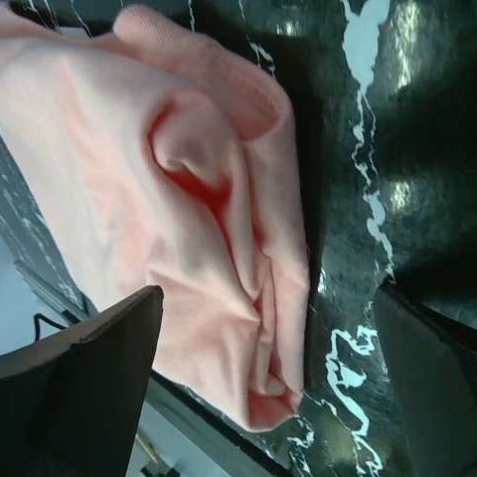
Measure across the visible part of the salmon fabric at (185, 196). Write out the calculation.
Actual size ≈ 19.9 cm
Edge pixels: (91, 40), (301, 389)
Size in the image = √((301 - 91)² + (389 - 40)²) = 407 px
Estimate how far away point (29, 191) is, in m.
0.40
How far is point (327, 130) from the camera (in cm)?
12.5
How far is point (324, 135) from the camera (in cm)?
12.7
